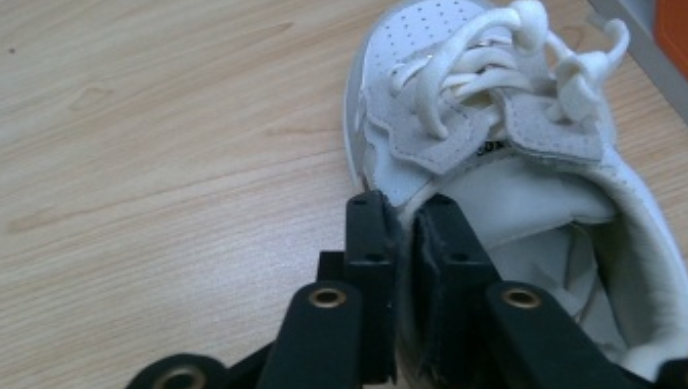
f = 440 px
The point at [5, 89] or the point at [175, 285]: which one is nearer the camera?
the point at [175, 285]

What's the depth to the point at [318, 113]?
roughly 189mm

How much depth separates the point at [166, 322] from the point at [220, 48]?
roughly 55mm

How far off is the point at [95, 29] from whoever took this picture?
roughly 236mm

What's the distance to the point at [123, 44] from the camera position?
roughly 227mm

